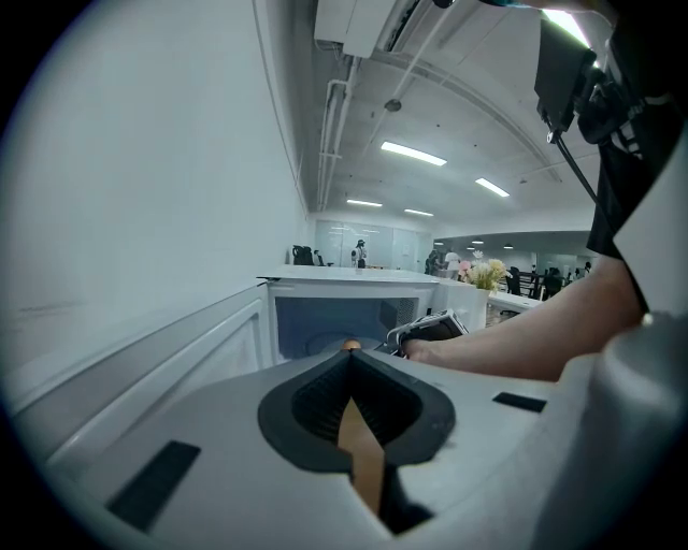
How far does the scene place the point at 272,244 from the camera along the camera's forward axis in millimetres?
1442

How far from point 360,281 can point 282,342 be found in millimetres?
236

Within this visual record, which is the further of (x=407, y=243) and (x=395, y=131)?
(x=407, y=243)

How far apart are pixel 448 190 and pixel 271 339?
597.2 cm

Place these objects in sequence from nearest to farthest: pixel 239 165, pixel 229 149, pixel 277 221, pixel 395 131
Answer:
1. pixel 229 149
2. pixel 239 165
3. pixel 277 221
4. pixel 395 131

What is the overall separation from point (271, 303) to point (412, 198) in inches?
248.06

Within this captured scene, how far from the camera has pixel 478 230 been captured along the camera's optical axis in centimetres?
460.4

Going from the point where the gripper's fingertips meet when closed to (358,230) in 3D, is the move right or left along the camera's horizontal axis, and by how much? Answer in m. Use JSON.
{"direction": "right", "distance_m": 0.420}

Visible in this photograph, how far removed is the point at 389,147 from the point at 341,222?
336.7cm

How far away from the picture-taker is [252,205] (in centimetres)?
88.2

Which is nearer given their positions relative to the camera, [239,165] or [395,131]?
[239,165]

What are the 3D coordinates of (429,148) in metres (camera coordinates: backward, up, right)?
(-2.800, 2.745, 1.828)

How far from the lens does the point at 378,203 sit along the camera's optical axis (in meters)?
5.27

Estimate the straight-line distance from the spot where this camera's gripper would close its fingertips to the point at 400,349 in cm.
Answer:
14.0

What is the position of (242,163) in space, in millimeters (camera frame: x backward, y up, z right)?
(-651, 563, -528)

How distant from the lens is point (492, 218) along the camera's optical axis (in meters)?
4.30

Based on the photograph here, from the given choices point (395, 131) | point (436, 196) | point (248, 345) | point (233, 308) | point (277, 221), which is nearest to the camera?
point (233, 308)

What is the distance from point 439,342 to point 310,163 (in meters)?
4.34

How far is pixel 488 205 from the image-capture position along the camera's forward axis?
412.6 centimetres

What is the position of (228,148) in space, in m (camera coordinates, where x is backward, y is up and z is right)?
(-0.496, 0.533, -0.499)

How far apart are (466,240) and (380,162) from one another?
13.174 ft

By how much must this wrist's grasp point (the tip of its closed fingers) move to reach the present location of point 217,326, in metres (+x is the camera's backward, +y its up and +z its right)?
(-0.007, 0.007, -0.121)

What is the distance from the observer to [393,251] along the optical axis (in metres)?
5.53

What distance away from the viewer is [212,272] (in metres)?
0.54

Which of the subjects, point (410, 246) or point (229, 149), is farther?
point (410, 246)

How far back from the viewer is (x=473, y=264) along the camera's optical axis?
40.3 cm

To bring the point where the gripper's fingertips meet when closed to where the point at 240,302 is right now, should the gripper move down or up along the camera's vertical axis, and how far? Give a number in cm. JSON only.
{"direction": "up", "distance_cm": 2.2}
